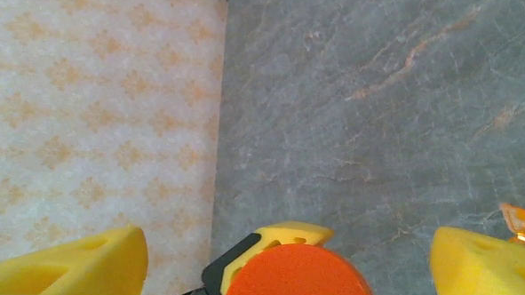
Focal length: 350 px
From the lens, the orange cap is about 10.8 centimetres away.
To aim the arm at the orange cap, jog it 0.3 centimetres right and 2.3 centimetres down.
